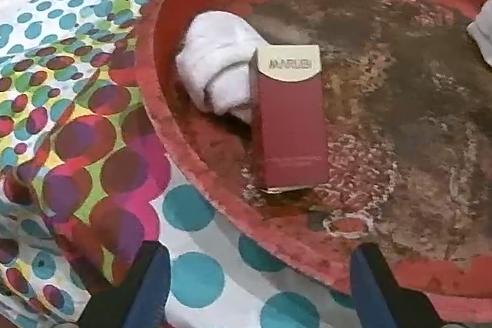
Sharing only one half of the picture, left or right, which half would mostly leave out the round red tray at <450, 171>?

left

If a hook dragged the round red tray at <450, 171> horizontally until it lined up with the picture's centre, would it move right or left?

left

